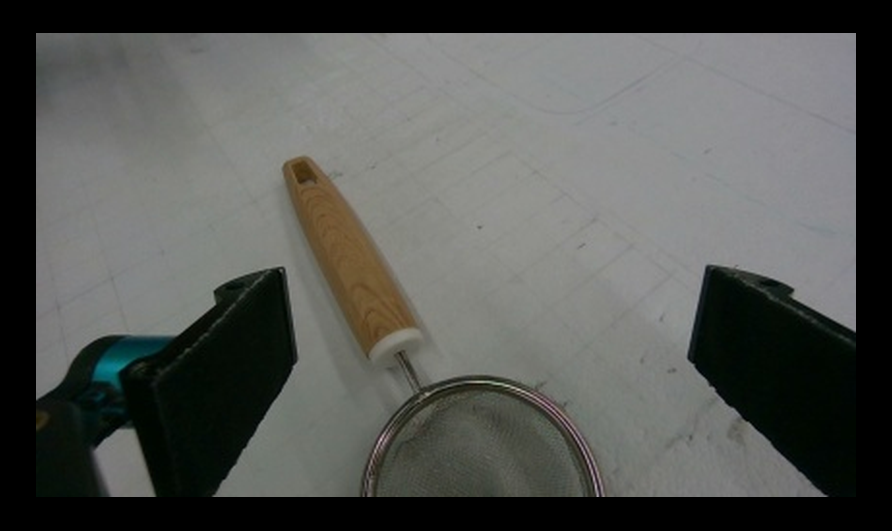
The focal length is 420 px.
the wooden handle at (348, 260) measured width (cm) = 2
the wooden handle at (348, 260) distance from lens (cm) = 16
